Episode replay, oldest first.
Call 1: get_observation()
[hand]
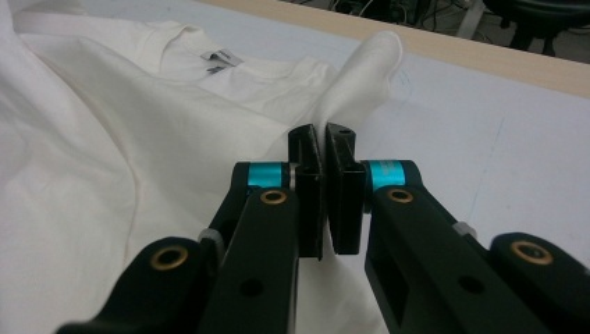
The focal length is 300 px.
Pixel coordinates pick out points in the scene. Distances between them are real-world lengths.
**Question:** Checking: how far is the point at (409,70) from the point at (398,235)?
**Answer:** ~24.9 cm

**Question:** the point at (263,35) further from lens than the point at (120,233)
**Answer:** yep

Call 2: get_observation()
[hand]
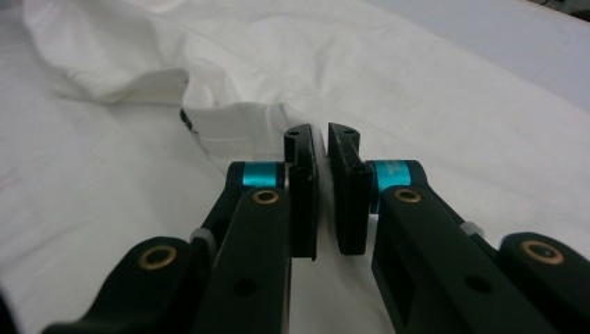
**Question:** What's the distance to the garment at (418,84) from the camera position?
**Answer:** ~23.3 cm

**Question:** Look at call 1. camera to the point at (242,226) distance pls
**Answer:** ~6.5 cm

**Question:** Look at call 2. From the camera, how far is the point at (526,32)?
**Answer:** ~30.5 cm

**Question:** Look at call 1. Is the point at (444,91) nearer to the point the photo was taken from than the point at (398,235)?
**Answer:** nope

